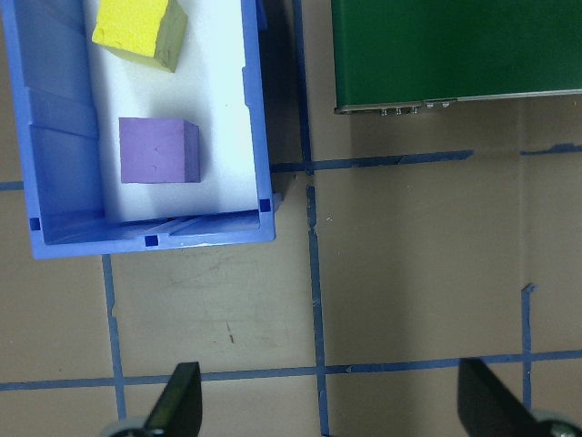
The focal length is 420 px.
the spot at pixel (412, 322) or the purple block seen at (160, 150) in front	the purple block seen at (160, 150)
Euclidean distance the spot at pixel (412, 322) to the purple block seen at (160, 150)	33.0 cm
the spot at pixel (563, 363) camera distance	48.2 cm
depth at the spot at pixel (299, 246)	47.8 cm
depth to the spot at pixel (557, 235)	46.8 cm
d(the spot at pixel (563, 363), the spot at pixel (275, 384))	33.4 cm
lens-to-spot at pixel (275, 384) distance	49.6 cm
